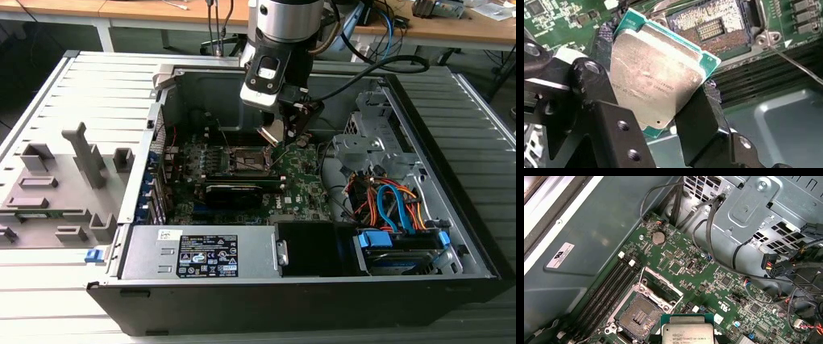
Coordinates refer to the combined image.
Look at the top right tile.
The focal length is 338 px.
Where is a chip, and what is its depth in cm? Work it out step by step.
Position in the image: (660, 71)
Opposite edges: (613, 35), (688, 101)
Size in the image = sqrt((688 - 613)^2 + (101 - 35)^2) = 100 px
Physical size: about 4.5 cm
Distance = focal length * physical size / size in the image = 338 * 4.5 / 100 = 15.2 cm
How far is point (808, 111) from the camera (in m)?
0.29
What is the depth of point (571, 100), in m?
0.11
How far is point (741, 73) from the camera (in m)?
0.30
